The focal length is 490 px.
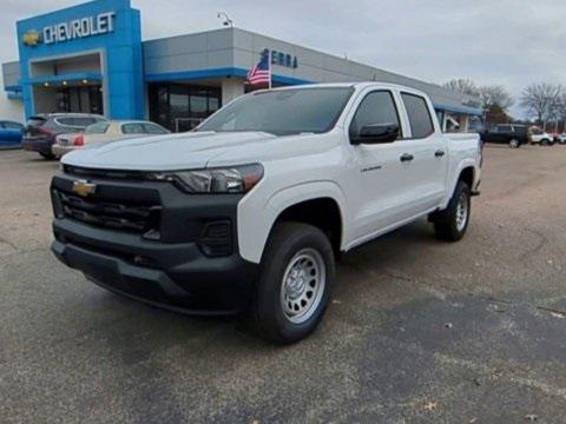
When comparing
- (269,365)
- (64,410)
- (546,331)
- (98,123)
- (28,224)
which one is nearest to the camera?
(64,410)

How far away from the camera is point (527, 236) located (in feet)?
23.3

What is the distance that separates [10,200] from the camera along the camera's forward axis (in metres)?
9.21

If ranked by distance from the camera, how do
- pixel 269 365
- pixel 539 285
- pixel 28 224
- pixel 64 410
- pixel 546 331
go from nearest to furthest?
1. pixel 64 410
2. pixel 269 365
3. pixel 546 331
4. pixel 539 285
5. pixel 28 224

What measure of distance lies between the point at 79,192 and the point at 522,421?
10.1ft

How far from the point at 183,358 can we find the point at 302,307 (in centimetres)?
95

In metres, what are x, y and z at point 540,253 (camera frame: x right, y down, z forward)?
(3.19, 0.52, 6.16)

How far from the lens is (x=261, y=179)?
119 inches

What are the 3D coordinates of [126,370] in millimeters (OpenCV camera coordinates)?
(-1028, 1042, 3159)

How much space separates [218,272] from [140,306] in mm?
1619

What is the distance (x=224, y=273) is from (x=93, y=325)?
5.14ft

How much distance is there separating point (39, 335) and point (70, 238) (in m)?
0.83

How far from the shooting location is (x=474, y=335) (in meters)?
3.79

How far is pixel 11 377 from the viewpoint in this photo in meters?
3.03

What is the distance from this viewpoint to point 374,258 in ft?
18.9

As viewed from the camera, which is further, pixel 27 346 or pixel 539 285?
pixel 539 285

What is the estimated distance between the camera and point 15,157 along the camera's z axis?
19064mm

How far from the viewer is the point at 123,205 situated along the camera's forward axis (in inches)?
121

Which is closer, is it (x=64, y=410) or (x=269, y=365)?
(x=64, y=410)

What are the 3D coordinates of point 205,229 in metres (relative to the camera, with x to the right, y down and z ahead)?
(-0.46, 0.10, 2.85)

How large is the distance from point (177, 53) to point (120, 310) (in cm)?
2110

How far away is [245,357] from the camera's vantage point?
337 cm

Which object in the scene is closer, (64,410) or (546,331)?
(64,410)
